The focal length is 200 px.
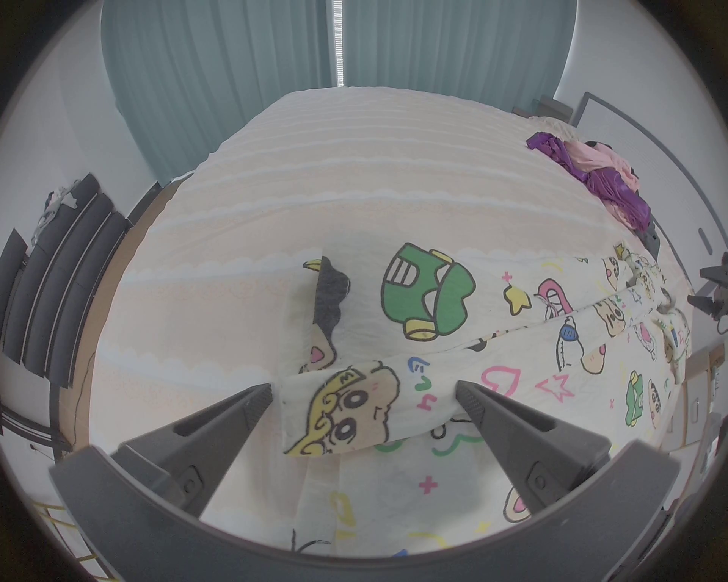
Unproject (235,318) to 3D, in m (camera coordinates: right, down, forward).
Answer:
(-0.079, 0.017, 0.109)

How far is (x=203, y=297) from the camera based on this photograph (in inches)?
4.56

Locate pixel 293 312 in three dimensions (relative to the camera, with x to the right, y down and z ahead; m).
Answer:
(-0.040, 0.013, 0.111)

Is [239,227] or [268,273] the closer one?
[268,273]

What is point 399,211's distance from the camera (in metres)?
0.159

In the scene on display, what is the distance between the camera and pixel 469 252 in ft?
0.447

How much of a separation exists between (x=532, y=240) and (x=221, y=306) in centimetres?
26.3

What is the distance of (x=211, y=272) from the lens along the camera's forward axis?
0.127m

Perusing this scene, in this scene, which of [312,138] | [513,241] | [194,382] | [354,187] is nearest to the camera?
[194,382]

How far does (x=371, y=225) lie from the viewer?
0.488 ft

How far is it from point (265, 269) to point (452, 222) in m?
0.152

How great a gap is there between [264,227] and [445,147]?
28.2 cm

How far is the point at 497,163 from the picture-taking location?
232 mm

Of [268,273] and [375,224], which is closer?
[268,273]

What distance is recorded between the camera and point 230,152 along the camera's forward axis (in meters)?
0.262

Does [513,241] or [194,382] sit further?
[513,241]

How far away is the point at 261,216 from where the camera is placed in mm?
157

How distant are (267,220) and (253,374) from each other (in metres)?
0.125

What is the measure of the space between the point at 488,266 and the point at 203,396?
8.01 inches

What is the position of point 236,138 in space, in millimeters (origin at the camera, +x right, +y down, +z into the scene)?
(-273, -331, 311)

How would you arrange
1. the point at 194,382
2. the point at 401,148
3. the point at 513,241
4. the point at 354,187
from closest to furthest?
the point at 194,382
the point at 513,241
the point at 354,187
the point at 401,148

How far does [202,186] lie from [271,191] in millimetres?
133

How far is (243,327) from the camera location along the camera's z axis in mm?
106
